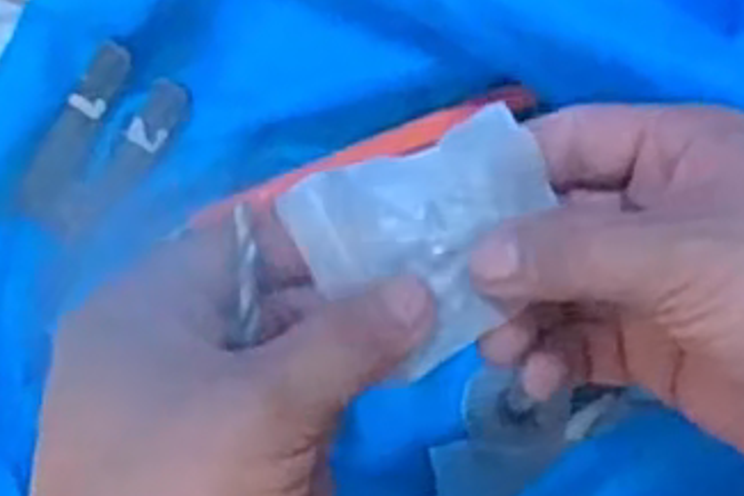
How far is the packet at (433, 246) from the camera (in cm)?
36.2
